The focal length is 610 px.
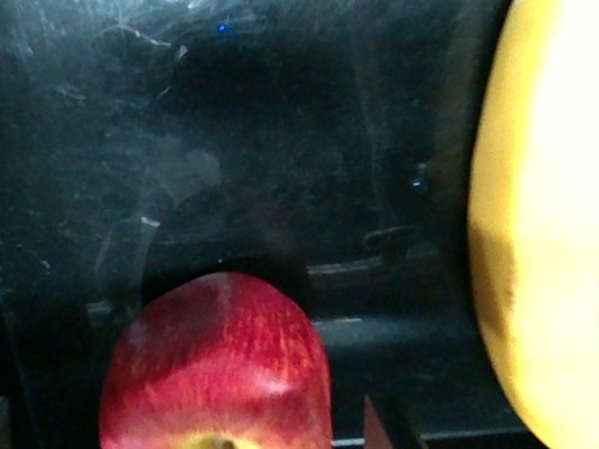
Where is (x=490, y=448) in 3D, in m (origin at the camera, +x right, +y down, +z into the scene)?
(0.071, 0.084, 0.243)

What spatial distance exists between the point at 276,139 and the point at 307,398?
0.254 feet

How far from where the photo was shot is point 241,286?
188mm

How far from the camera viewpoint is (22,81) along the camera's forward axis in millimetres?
172

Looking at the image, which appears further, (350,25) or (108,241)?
(108,241)

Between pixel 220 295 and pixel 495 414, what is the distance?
125 millimetres

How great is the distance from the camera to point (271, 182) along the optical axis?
0.194 meters

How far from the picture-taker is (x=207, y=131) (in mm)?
185

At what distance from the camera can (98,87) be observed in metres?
0.176

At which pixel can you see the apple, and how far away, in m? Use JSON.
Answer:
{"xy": [215, 407], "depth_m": 0.154}

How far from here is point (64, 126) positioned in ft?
0.589

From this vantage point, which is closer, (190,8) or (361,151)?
(190,8)

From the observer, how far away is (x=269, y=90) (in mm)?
182

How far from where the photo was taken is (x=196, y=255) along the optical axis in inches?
7.97

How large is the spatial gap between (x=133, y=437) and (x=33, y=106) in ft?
0.332

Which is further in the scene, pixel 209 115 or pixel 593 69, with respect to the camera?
pixel 209 115

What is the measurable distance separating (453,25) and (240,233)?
92 millimetres

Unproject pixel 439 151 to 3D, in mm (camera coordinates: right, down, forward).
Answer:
(44, -23, 196)
